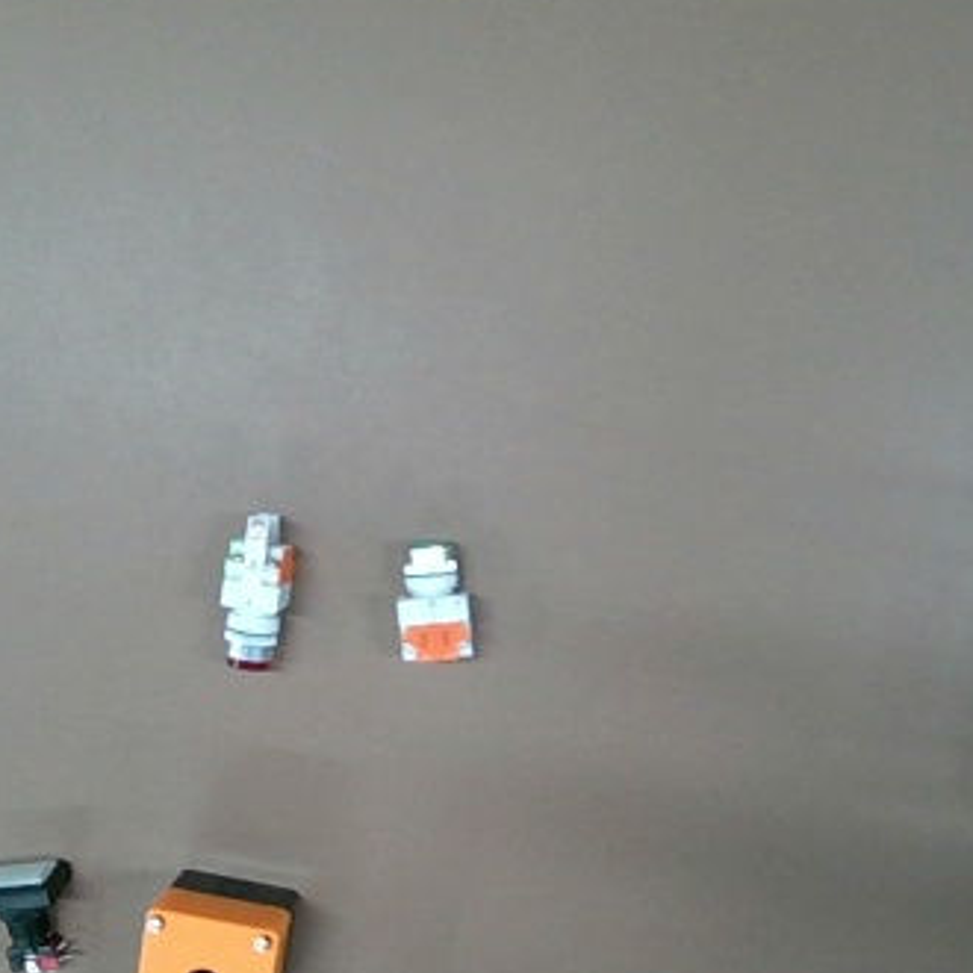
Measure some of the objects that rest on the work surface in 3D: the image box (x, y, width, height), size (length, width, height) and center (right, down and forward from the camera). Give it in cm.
white orange connector: [221, 513, 74, 159], [8.3, 3.4, 3.7], [-12.1, 5.7, 61.4] cm

